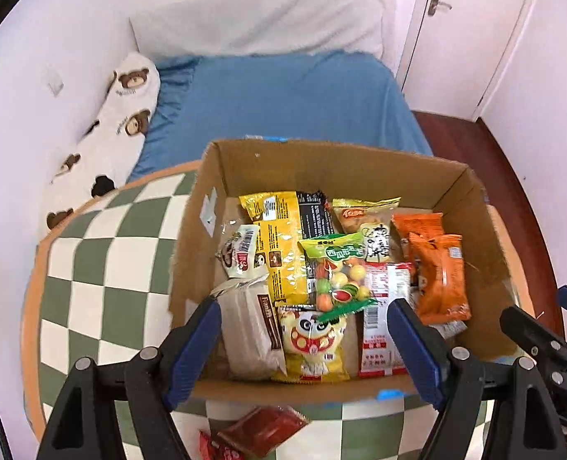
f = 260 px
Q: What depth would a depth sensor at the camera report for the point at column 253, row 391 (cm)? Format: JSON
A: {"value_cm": 18.7}
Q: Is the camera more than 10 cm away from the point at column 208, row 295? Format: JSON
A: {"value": true}
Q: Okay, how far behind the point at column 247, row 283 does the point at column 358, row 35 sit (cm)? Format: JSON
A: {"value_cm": 86.3}
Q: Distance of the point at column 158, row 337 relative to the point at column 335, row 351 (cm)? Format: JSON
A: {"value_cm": 20.3}
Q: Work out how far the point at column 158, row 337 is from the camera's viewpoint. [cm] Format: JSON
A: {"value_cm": 25.8}
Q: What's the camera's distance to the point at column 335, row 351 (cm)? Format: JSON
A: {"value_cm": 24.1}
